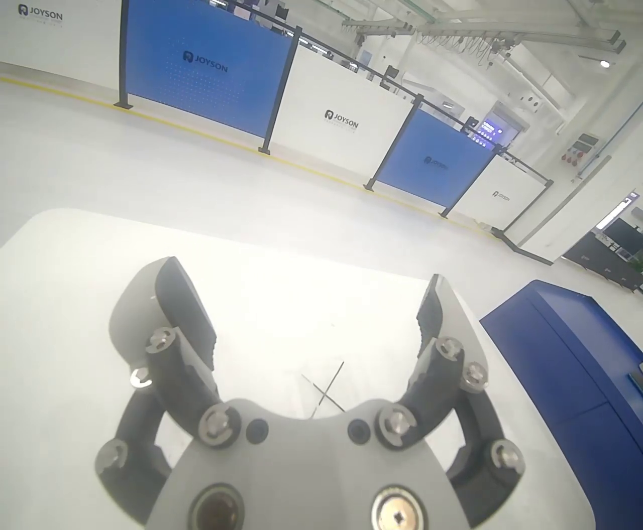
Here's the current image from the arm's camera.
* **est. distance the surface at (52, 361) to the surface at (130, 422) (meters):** 0.308
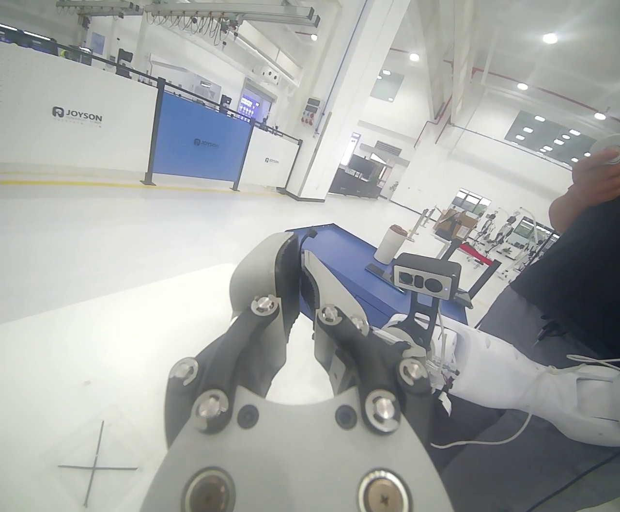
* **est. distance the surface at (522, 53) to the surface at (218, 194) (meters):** 6.781
